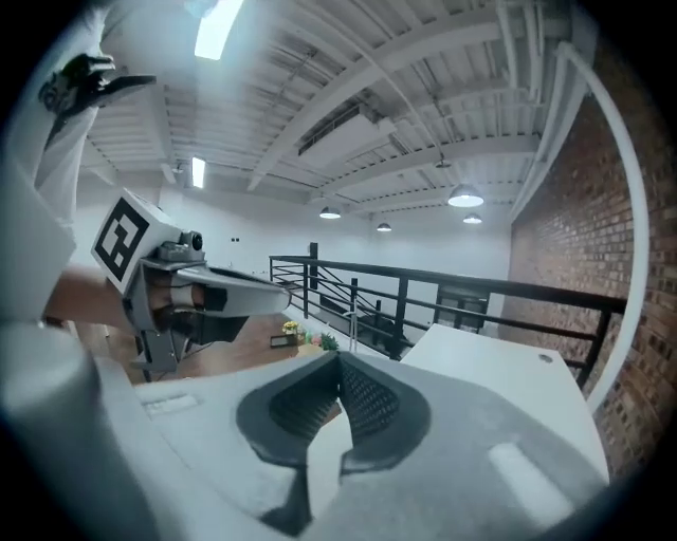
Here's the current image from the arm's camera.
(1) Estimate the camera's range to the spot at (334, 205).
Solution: around 5.7 m
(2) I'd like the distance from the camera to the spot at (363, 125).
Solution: around 1.5 m
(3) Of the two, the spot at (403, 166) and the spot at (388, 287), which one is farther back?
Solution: the spot at (388, 287)
